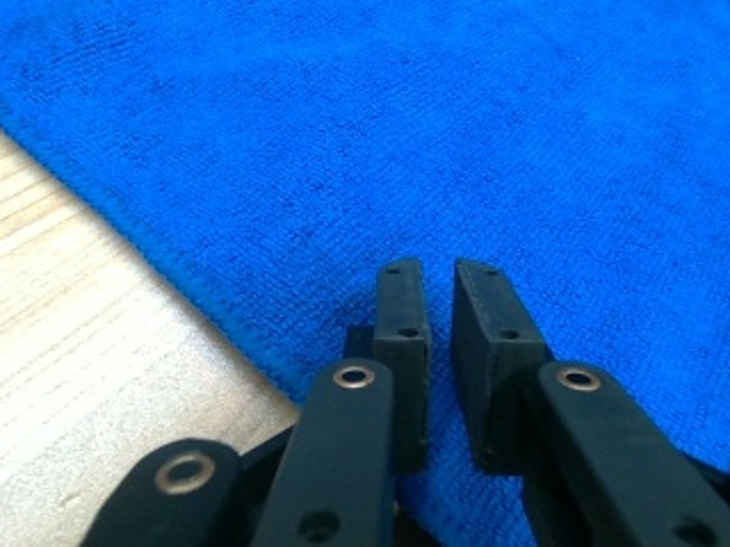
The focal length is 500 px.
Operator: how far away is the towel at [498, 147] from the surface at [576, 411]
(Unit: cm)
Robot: Straight line: 12.9 centimeters.
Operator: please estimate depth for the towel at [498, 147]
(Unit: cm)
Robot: The depth is 17.2 centimeters.
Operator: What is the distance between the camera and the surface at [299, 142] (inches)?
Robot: 6.0 inches, roughly.
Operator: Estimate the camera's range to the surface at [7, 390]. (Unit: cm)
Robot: I'd say 11.1 centimeters.
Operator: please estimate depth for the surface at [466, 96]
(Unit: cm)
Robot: Roughly 18.0 centimeters.
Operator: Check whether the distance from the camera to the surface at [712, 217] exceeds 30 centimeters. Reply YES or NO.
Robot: NO.
